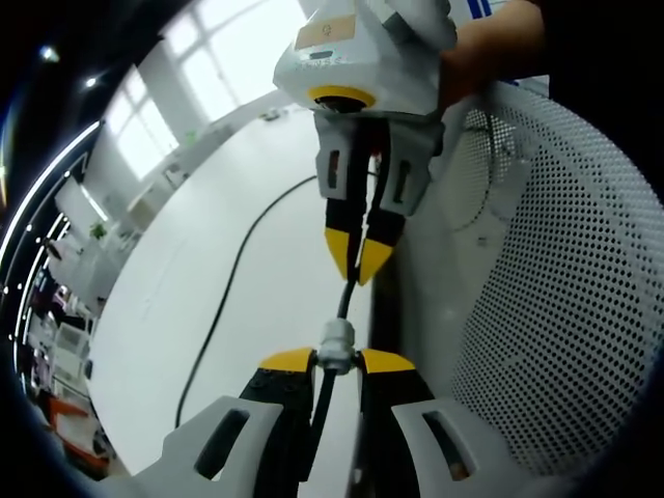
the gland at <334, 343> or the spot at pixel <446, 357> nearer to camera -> the gland at <334, 343>
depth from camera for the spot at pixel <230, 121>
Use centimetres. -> approx. 203.7 centimetres
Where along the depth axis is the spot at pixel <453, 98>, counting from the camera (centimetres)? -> approx. 10.0 centimetres
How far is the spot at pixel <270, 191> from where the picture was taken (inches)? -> approx. 21.3 inches
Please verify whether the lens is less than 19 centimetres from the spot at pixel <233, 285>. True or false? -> false
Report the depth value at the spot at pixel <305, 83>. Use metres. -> approx. 0.059 metres
